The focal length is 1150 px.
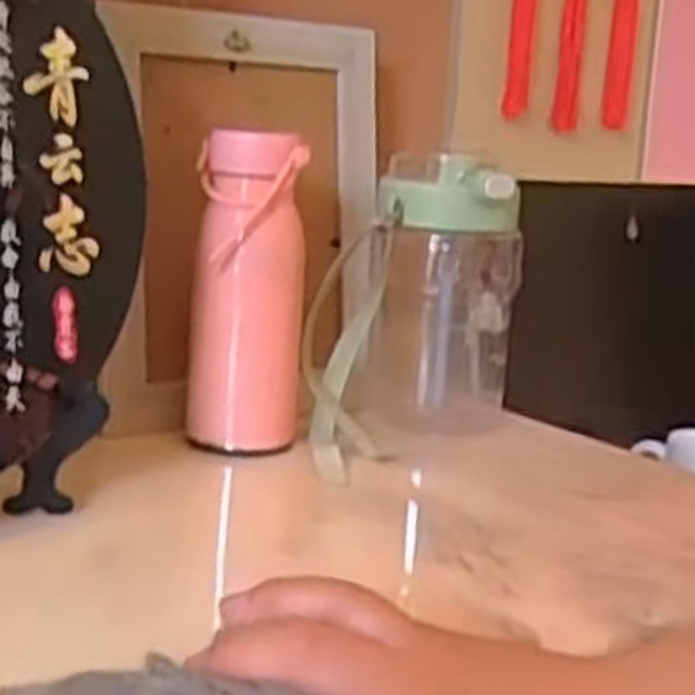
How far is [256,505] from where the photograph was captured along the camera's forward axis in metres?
0.58

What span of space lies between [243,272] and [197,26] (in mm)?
160

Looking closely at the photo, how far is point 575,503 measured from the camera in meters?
0.62

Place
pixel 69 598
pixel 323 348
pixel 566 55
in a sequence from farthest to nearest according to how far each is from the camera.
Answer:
pixel 566 55
pixel 323 348
pixel 69 598

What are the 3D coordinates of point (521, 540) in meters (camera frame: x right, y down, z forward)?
(0.083, 0.092, 0.565)

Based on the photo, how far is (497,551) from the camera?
0.55 meters

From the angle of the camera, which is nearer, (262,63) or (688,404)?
(262,63)

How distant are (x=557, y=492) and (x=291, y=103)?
29.8 centimetres

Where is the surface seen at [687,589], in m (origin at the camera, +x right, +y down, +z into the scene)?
(0.149, 0.107, 0.529)

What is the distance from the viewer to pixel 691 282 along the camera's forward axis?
3.552 feet

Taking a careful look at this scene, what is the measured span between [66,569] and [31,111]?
20.6 centimetres

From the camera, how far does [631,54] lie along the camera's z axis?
1.04 m

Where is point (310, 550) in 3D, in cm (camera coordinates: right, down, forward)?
(-1.7, 9.3, 53.5)

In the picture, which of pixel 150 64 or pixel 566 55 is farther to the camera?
pixel 566 55

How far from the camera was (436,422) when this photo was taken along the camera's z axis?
746mm

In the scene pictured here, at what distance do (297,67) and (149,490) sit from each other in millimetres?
301

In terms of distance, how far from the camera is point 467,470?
0.66 metres

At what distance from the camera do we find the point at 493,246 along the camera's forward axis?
716 mm

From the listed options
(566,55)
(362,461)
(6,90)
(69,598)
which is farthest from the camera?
(566,55)

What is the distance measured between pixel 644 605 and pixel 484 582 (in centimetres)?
6.7

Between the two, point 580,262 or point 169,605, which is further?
point 580,262

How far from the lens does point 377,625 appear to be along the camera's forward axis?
0.37 metres

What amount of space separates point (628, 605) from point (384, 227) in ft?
0.95
